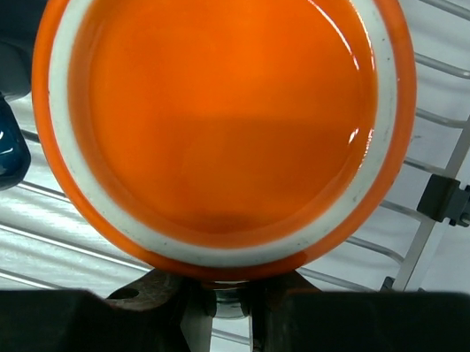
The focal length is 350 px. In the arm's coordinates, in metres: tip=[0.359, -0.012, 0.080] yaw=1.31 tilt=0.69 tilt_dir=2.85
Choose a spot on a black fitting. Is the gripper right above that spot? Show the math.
Black fitting: pixel (450, 199)
Spot straight below the gripper: (231, 229)
Offset right in the picture ≈ 0.093 m
Offset up in the picture ≈ 0.013 m
Picture right, in the arm's axes = (cos(yaw), sin(yaw)) = (cos(1.31), sin(1.31)) = (0.258, 0.966)
Picture up, in the arm's axes = (-sin(yaw), cos(yaw)) = (-0.966, 0.258)
Move = offset right * picture right + offset up * picture up = 0.093 * (0.258, 0.966) + 0.013 * (-0.966, 0.258) = (0.011, 0.093) m
New position = tip + move = (0.359, -0.012) + (0.011, 0.093) = (0.370, 0.081) m
Length of the move = sqrt(0.011^2 + 0.093^2) = 0.094 m
Lined up (within 0.02 m)? 0.094 >= 0.02, so no
